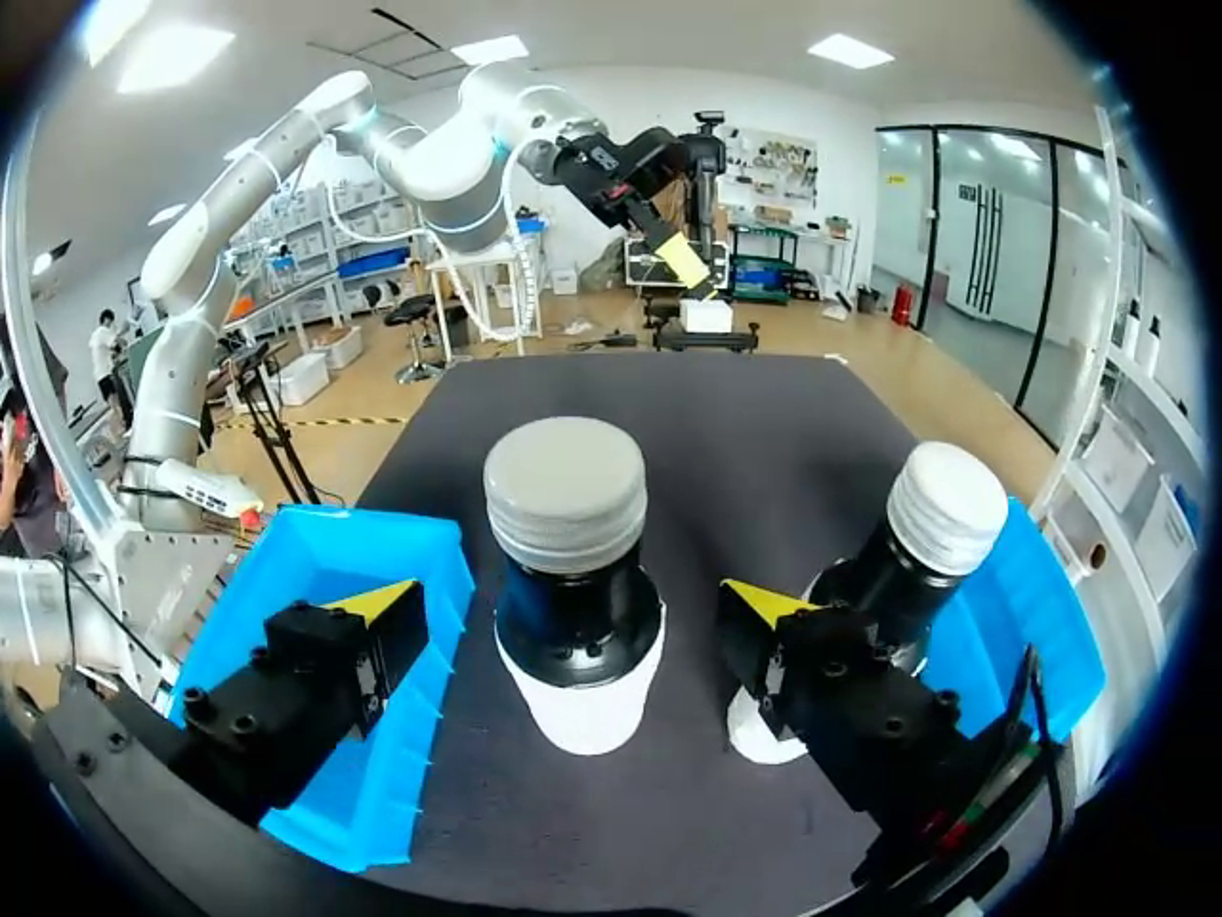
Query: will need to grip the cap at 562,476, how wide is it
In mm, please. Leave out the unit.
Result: 36
